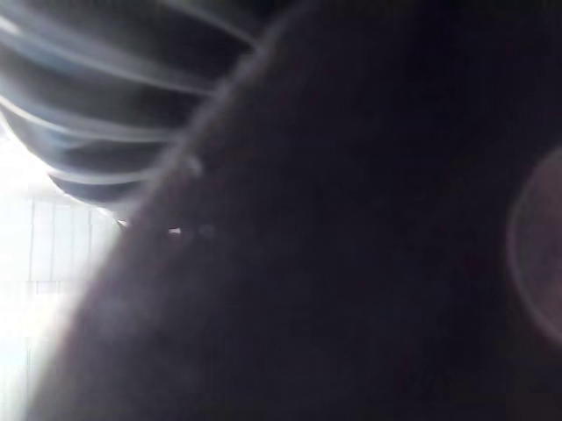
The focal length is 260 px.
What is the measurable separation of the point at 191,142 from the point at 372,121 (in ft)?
0.163

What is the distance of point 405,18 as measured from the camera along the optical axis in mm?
64

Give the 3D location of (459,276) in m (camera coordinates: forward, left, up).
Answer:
(0.060, -0.042, -0.013)

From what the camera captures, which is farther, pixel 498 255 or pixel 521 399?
pixel 521 399

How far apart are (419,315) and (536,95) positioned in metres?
0.082

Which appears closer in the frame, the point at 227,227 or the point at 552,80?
the point at 227,227

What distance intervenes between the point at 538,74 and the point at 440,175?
59mm

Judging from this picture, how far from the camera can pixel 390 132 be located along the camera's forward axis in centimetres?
6.3

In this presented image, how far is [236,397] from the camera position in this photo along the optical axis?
85 millimetres

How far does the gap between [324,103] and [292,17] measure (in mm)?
26

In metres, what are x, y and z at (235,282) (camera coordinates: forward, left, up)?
(0.056, 0.008, -0.013)

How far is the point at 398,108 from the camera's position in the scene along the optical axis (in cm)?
7.0

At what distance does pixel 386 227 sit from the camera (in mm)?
69

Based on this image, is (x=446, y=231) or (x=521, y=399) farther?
(x=521, y=399)

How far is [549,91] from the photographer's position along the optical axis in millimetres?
88

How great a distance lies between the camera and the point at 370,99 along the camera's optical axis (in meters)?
0.064

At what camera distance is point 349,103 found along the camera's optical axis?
2.54 inches

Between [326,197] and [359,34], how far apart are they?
42 mm

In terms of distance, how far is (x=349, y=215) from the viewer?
60 millimetres

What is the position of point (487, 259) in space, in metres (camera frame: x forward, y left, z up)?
(0.059, -0.048, -0.009)

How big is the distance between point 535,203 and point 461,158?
7.1 centimetres
